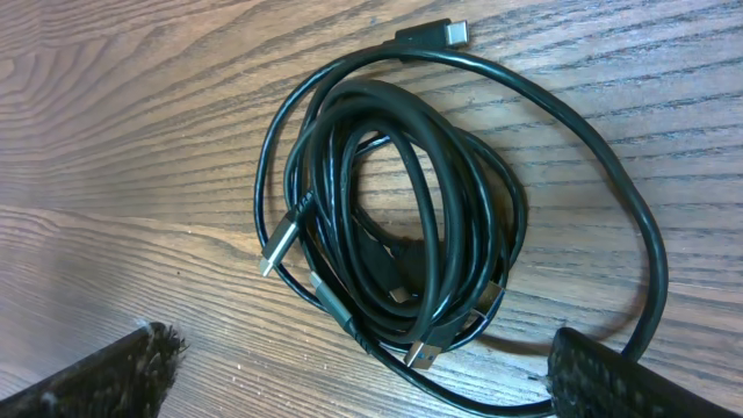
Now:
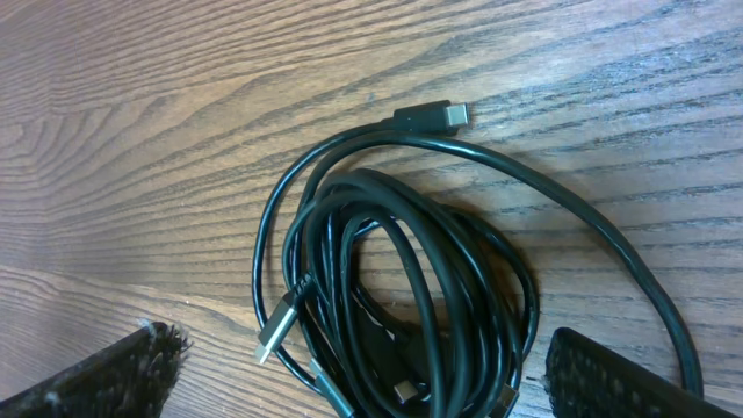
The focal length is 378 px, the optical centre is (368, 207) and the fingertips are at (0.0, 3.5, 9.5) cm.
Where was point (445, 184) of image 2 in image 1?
[443, 105]
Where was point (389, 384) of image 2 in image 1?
[385, 290]
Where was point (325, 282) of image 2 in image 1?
[326, 200]
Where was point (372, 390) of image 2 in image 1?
[369, 293]
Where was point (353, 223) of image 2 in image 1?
[355, 138]
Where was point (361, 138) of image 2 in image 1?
[364, 54]
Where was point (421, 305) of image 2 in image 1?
[421, 204]
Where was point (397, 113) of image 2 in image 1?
[398, 34]
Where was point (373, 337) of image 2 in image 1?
[370, 250]
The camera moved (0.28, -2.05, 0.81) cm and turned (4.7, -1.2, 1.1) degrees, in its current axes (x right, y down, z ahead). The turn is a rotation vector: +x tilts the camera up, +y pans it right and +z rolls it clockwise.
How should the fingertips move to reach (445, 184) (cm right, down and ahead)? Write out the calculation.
Same point in image 1: (443, 105)
Lens distortion: small
With the camera's turn undone = (443, 105) rotated by (-4.7, 1.2, -1.1) degrees = (448, 136)
Parallax in y = 136 − 184 = -48 px
Pixels from centre = 136 − 207 = -71 px
Depth = (focal length × move down − pixels from centre × move ahead) / parallax = (378 × (-2.05) − (-71) × 0.81) / (-48) = (-774.9 − (-57.51)) / (-48) = -717.39 / (-48) = 14.9 cm
Right of the camera = (x − centre x) × depth / focal length = (445 − 368) × 14.9 / 378 = 3.0 cm
Down from the camera = (y − centre y) × depth / focal length = (184 − 207) × 14.9 / 378 = -0.9 cm
From the fingertips = (right, down, depth) − fingertips = (3.0, -0.9, 14.9) − (0.0, 3.5, 9.5) = (3.0, -4.4, 5.4) cm
Between the fingers? no
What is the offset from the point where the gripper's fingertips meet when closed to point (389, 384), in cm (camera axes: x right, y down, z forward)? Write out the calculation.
Same point in image 1: (385, 290)
Lens distortion: small
With the camera's turn undone = (385, 290) rotated by (-4.7, 1.2, -1.1) degrees = (395, 323)
Parallax in y = 323 − 384 = -61 px
Pixels from centre = 323 − 207 = 116 px
Depth = (focal length × move down − pixels from centre × move ahead) / parallax = (378 × (-2.05) − 116 × 0.81) / (-61) = (-774.9 − 93.96) / (-61) = -868.86 / (-61) = 14.2 cm
Right of the camera = (x − centre x) × depth / focal length = (389 − 368) × 14.2 / 378 = 0.8 cm
Down from the camera = (y − centre y) × depth / focal length = (384 − 207) × 14.2 / 378 = 6.6 cm
From the fingertips = (right, down, depth) − fingertips = (0.8, 6.6, 14.2) − (0.0, 3.5, 9.5) = (0.8, 3.1, 4.7) cm
Between the fingers? no
